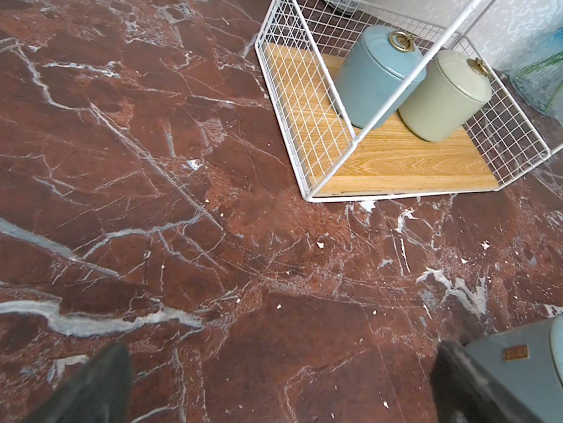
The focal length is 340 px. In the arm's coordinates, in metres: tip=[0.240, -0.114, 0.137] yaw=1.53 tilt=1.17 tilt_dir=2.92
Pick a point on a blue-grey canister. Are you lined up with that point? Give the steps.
Blue-grey canister: pixel (382, 60)
Spot straight below the gripper: (186, 404)
Error right in the image ≈ 0.122 m
Error up in the image ≈ 0.251 m
Image right, in the arm's axes = (cos(yaw), sin(yaw)) = (cos(1.53), sin(1.53)) = (0.041, 0.999)
Image up, in the arm's axes = (-sin(yaw), cos(yaw)) = (-0.999, 0.041)
Move = error right * image right + error up * image up = 0.122 * (0.041, 0.999) + 0.251 * (-0.999, 0.041) = (-0.246, 0.132) m
Target = tip + move = (0.240, -0.114) + (-0.246, 0.132) = (-0.006, 0.018) m
Distance to move = sqrt((-0.246)^2 + 0.132^2) = 0.279 m
Lined up (within 0.02 m)? 0.279 >= 0.02, so no
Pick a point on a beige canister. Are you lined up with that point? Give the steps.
Beige canister: pixel (452, 94)
Spot straight below the gripper: (186, 404)
Error right in the image ≈ 0.221 m
Error up in the image ≈ 0.261 m
Image right, in the arm's axes = (cos(yaw), sin(yaw)) = (cos(1.53), sin(1.53)) = (0.041, 0.999)
Image up, in the arm's axes = (-sin(yaw), cos(yaw)) = (-0.999, 0.041)
Move = error right * image right + error up * image up = 0.221 * (0.041, 0.999) + 0.261 * (-0.999, 0.041) = (-0.252, 0.231) m
Target = tip + move = (0.240, -0.114) + (-0.252, 0.231) = (-0.012, 0.117) m
Distance to move = sqrt((-0.252)^2 + 0.231^2) = 0.342 m
Lined up (within 0.02 m)? 0.342 >= 0.02, so no
